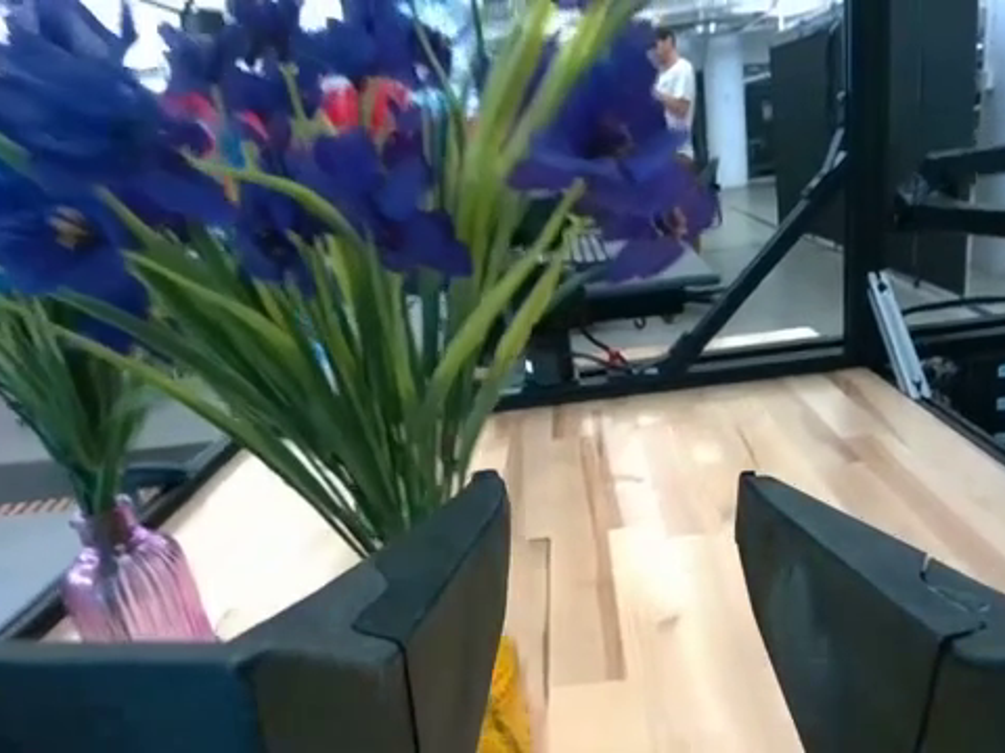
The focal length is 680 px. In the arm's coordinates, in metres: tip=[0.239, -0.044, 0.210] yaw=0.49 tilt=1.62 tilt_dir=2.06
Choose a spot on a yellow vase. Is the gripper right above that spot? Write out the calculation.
Yellow vase: pixel (514, 718)
Going straight down, the gripper lands: below the picture
Error right in the picture ~ -0.049 m
Error up in the picture ~ 0.140 m
Picture right, in the arm's axes = (cos(yaw), sin(yaw)) = (cos(0.49), sin(0.49)) = (0.882, 0.471)
Picture up, in the arm's axes = (-sin(yaw), cos(yaw)) = (-0.471, 0.882)
Move = error right * picture right + error up * picture up = -0.049 * (0.882, 0.471) + 0.140 * (-0.471, 0.882) = (-0.109, 0.100) m
Target = tip + move = (0.239, -0.044) + (-0.109, 0.100) = (0.130, 0.056) m
Length of the move = sqrt((-0.109)**2 + 0.100**2) = 0.148 m
Lined up (within 0.02 m)? 0.148 >= 0.02, so no
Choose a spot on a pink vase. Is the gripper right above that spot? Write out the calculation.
Pink vase: pixel (128, 586)
Going straight down, the gripper lands: below the picture
Error right in the picture ~ -0.259 m
Error up in the picture ~ 0.211 m
Picture right, in the arm's axes = (cos(yaw), sin(yaw)) = (cos(0.49), sin(0.49)) = (0.882, 0.471)
Picture up, in the arm's axes = (-sin(yaw), cos(yaw)) = (-0.471, 0.882)
Move = error right * picture right + error up * picture up = -0.259 * (0.882, 0.471) + 0.211 * (-0.471, 0.882) = (-0.328, 0.064) m
Target = tip + move = (0.239, -0.044) + (-0.328, 0.064) = (-0.089, 0.020) m
Length of the move = sqrt((-0.328)**2 + 0.064**2) = 0.334 m
Lined up (within 0.02 m)? 0.334 >= 0.02, so no
